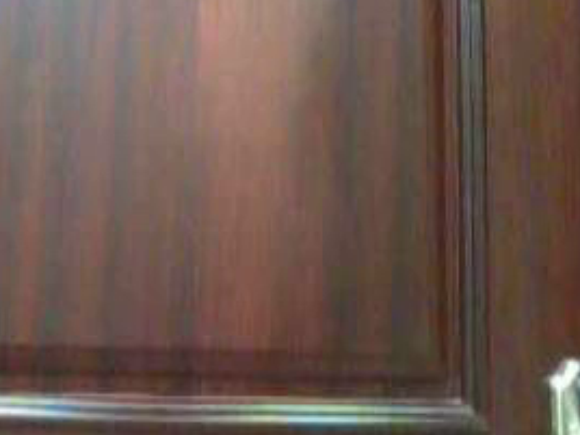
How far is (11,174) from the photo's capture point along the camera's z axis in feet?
1.730

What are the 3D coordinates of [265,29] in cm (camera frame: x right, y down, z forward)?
(-2.2, -11.4, 57.7)

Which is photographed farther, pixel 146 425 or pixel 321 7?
pixel 321 7

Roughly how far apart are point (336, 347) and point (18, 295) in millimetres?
249

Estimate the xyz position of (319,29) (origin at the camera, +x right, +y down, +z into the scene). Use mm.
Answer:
(21, -114, 585)

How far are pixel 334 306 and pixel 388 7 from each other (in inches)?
7.38

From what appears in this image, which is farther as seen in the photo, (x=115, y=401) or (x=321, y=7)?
(x=321, y=7)

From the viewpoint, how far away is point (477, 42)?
1.988ft

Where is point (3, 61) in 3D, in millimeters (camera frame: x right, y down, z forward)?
(-228, -95, 535)

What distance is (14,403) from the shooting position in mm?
506

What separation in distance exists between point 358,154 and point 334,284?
0.080 m

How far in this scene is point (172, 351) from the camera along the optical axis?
1.762ft

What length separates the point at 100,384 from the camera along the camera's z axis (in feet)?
1.725

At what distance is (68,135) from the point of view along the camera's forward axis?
53.9 centimetres

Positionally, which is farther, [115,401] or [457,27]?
[457,27]

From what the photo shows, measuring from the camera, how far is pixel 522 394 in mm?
581

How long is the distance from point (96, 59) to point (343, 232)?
0.222 meters

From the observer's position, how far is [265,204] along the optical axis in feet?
1.845

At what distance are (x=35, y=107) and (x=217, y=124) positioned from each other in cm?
14.5

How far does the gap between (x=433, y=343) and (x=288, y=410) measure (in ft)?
0.395

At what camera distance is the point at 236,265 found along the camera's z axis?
55.3cm
